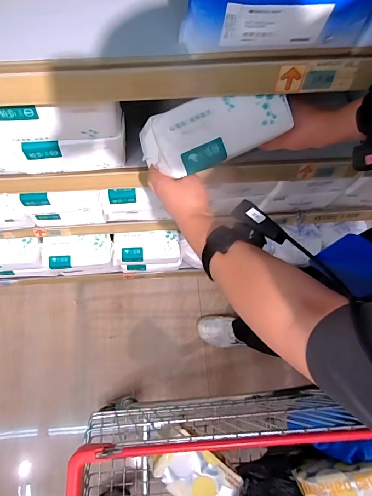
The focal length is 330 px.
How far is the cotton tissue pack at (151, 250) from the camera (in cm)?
105.1
